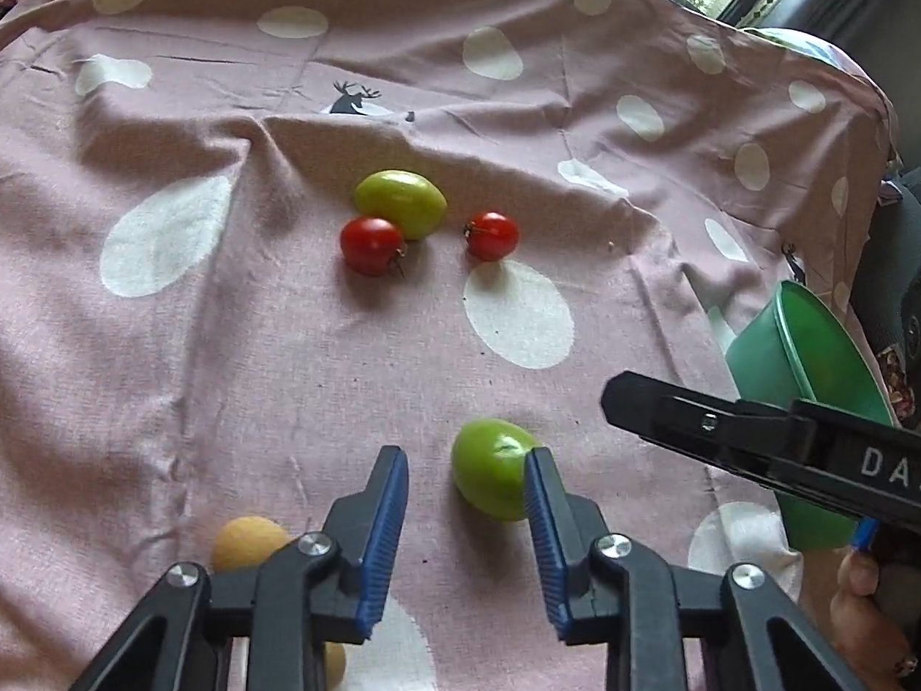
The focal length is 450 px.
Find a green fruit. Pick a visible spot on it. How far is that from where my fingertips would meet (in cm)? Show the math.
Where the fingertips would meet: pixel (472, 465), depth ≈ 13.1 cm
Green fruit: pixel (491, 470), depth ≈ 14.9 cm
Forward = object depth − fingertip depth = 14.9 − 13.1 = 1.8 cm
Right of the fingertips ≈ 0.6 cm
Down from the fingertips ≈ 0.7 cm
Total distance = √(forward² + right² + down²) = √(1.8² + 0.6² + 0.7²) = 2.0 cm
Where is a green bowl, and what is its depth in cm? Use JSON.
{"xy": [802, 375], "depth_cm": 19.0}
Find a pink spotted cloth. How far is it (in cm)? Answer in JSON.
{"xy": [107, 382], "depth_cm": 10.9}
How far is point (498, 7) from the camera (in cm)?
37.5
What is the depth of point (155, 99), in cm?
19.9
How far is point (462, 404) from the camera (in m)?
0.19
